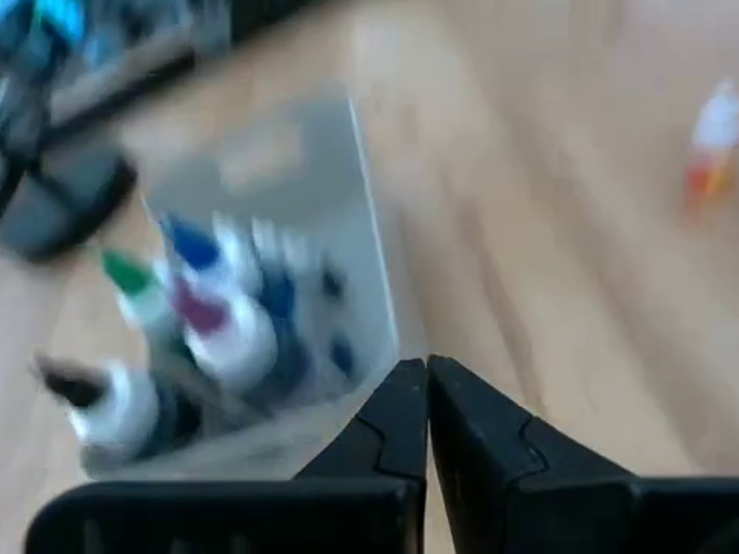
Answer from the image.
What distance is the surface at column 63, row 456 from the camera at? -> Close to 323 millimetres.
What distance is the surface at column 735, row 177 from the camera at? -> Close to 245 millimetres.
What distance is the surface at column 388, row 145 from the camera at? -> Close to 374 millimetres.
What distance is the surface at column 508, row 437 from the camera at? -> Close to 68 millimetres.
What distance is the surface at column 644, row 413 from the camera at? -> Close to 201 millimetres.
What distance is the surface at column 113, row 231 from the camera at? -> Close to 469 millimetres.
